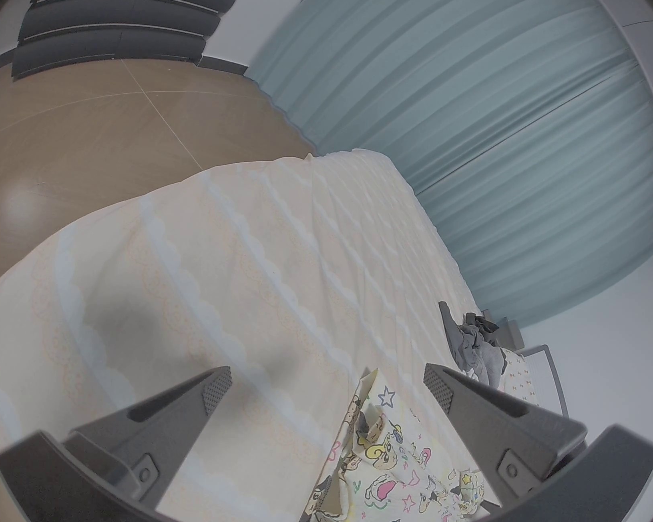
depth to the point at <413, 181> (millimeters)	1360
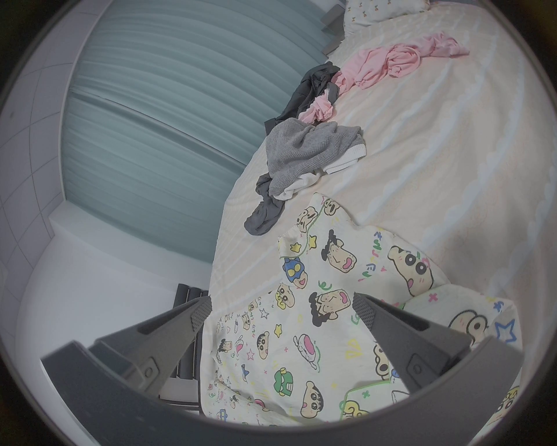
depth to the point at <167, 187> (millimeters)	1403
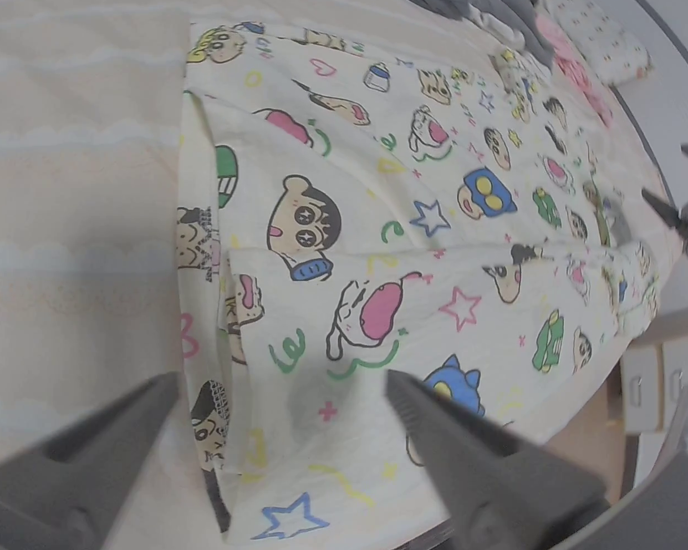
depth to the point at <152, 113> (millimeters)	130
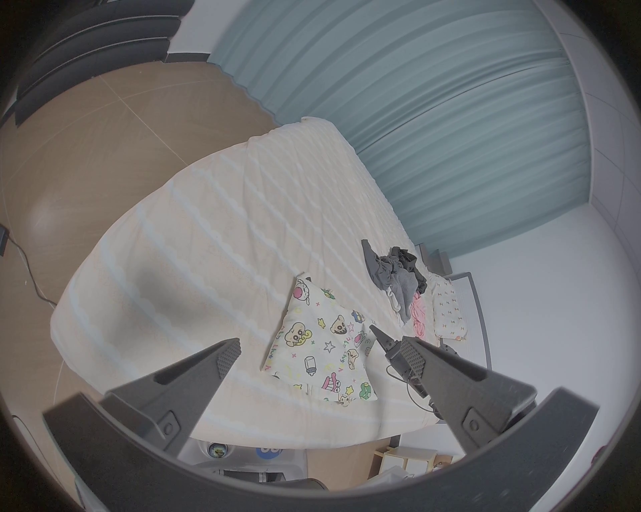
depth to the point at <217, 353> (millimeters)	66
